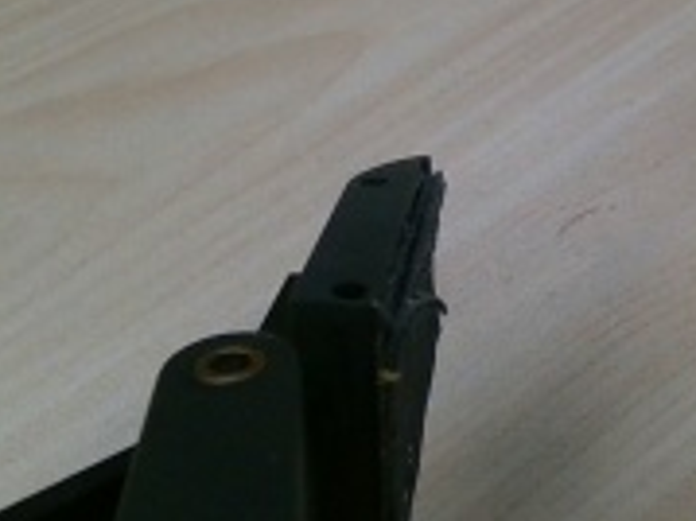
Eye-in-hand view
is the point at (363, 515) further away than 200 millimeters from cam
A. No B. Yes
A. No
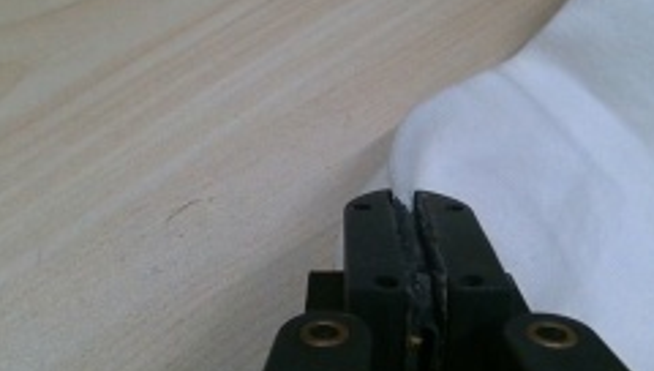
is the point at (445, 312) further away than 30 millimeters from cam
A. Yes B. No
A. Yes
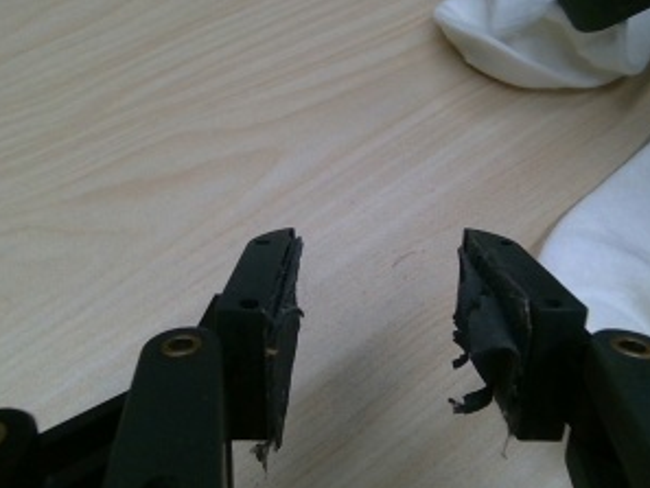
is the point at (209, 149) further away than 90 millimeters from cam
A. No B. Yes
B. Yes
